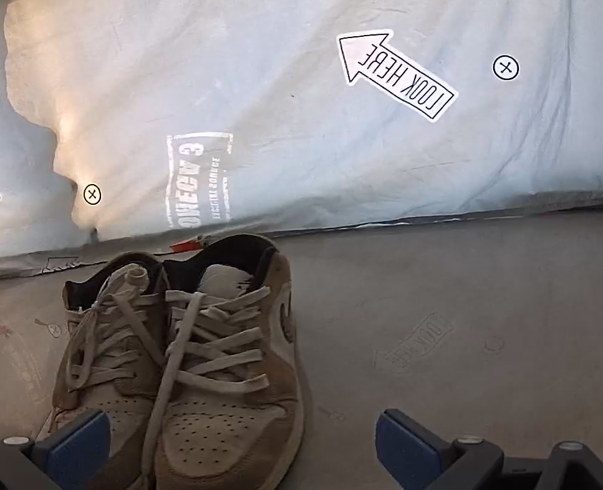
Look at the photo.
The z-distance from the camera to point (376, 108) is 48.1 centimeters.
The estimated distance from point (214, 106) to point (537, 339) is 40.0 centimeters.
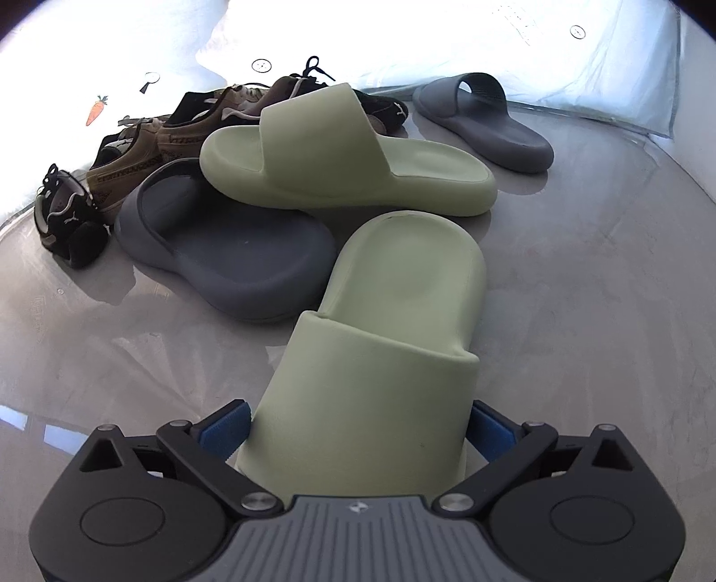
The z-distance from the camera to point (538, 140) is 31.2 centimeters.
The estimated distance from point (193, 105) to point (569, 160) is 49.0 centimeters.
